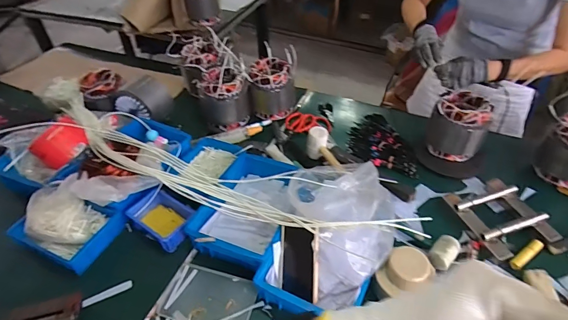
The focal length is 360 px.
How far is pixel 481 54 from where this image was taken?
44.78 inches

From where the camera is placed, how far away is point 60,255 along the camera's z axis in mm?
785

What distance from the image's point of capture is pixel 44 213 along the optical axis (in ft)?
2.621

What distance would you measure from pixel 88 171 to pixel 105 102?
359 mm

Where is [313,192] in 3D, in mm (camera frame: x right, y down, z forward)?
(69, 76, 830)

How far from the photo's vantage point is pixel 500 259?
2.612 feet

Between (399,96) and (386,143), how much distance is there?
69.5cm

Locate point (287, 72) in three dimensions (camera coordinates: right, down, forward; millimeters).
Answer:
(12, -277, 1126)

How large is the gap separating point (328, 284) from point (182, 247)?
35.2cm

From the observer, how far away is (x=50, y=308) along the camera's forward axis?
27.68 inches

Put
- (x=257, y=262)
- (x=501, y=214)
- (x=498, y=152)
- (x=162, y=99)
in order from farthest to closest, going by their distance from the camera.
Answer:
(x=162, y=99), (x=498, y=152), (x=501, y=214), (x=257, y=262)

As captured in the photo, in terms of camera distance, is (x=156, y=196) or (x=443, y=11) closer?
(x=156, y=196)

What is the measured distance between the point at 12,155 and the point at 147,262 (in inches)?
20.25

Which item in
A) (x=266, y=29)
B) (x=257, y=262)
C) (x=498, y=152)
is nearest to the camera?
(x=257, y=262)

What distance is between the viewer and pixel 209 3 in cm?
159.9

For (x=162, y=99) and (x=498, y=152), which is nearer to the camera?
(x=498, y=152)

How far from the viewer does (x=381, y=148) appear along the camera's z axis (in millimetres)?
1092

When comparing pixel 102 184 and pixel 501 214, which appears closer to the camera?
pixel 102 184

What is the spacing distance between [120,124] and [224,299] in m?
0.599

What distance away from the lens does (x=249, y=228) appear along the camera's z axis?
0.846 metres

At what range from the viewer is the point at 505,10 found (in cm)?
100.0

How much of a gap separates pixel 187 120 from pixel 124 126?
239mm

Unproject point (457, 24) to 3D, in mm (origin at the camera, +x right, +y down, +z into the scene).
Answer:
(574, -448, 1179)
